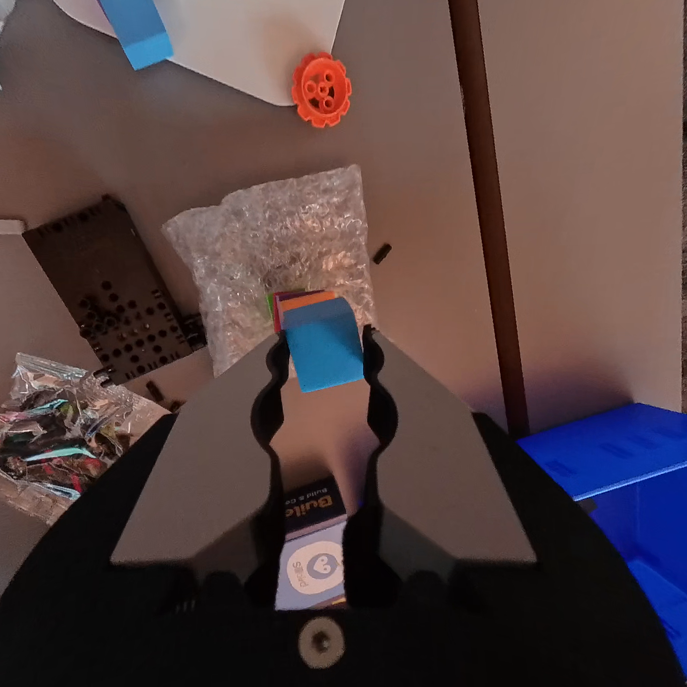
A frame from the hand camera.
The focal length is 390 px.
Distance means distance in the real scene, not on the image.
Input: Now find how far point [291, 494] is from point [619, 49]. Reply in plain English.
Output: Approximately 416 mm.
Input: which is nearer, point [619, 49] or point [49, 229]
Reply in plain English.
Output: Point [49, 229] is in front.
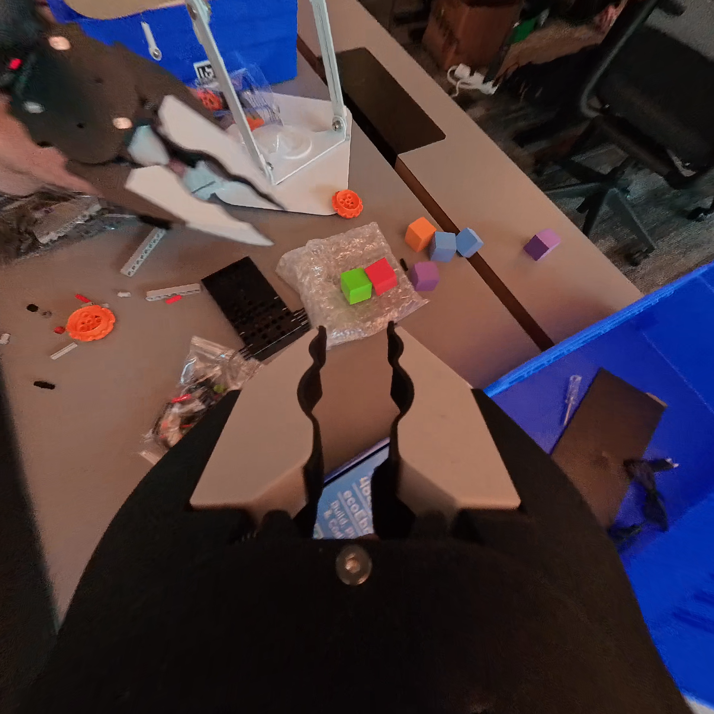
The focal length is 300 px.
Input: Now find how far point [218, 360] is from point [610, 320]. Reply in plain English.
Output: Approximately 345 mm.
Input: which is nearer, point [164, 559] or point [610, 320]
Reply in plain English.
Output: Point [164, 559] is in front.
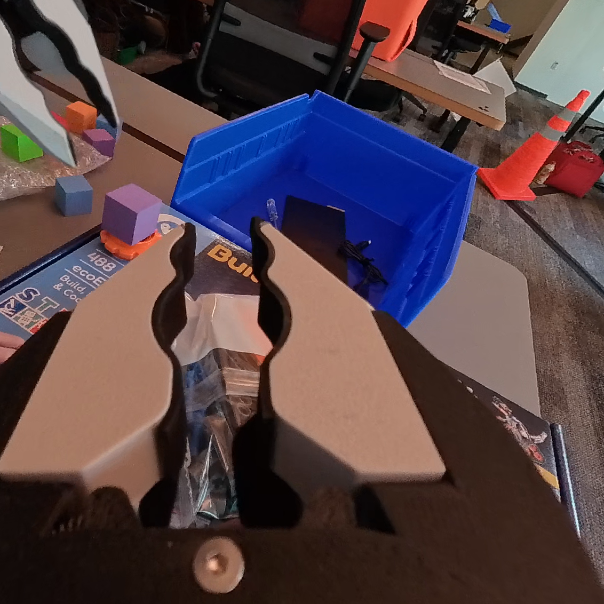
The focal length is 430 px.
Input: Now find how far point [153, 18] is from point [144, 85]. Reply in plain English.
Output: Approximately 2806 mm.
Input: which is nearer, point [494, 220] or point [323, 54]
Reply in plain English.
Output: Point [323, 54] is in front.
